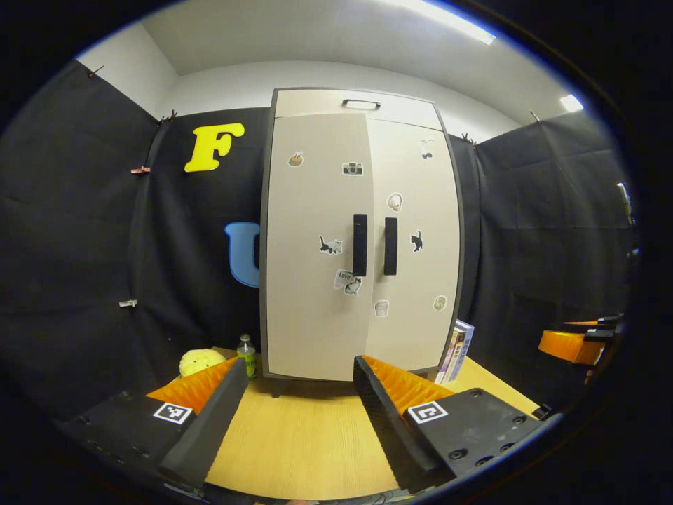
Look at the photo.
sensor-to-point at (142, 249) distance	74.1 cm
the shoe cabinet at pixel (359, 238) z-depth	43.6 cm
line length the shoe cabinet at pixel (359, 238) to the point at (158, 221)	92.4 cm
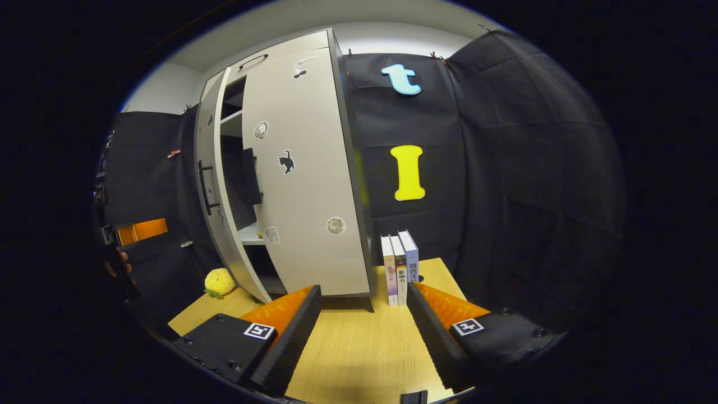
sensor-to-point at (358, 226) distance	41.6 cm
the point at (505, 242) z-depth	64.9 cm
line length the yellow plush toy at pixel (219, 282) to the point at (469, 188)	145.6 cm
